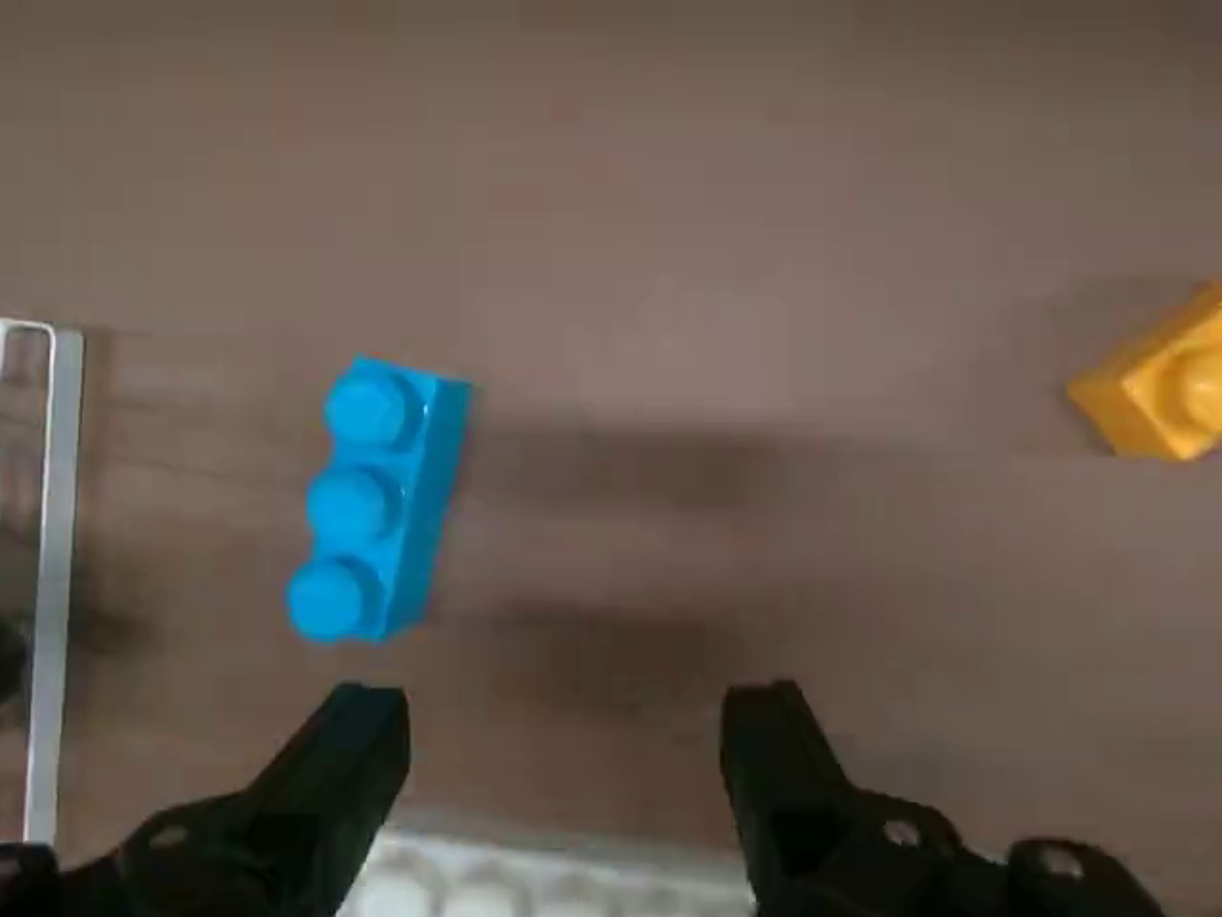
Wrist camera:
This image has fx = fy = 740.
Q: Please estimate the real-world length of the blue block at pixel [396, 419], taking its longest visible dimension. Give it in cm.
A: 9 cm
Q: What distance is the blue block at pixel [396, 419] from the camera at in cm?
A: 23 cm
